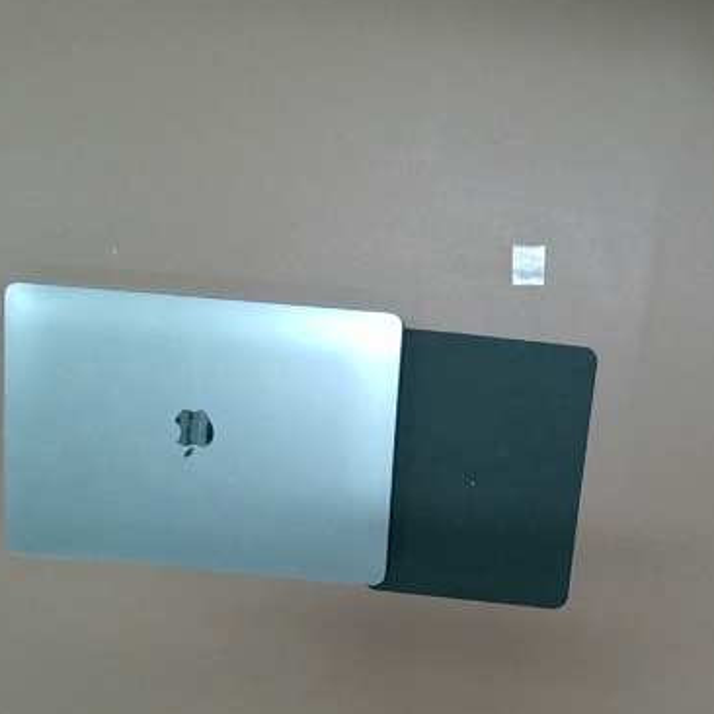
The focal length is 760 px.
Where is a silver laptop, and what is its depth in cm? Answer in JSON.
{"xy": [186, 432], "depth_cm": 58.0}
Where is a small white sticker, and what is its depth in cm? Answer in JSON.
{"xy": [525, 256], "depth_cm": 56.7}
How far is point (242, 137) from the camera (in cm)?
55.9
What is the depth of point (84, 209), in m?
0.569
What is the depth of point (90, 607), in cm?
61.1
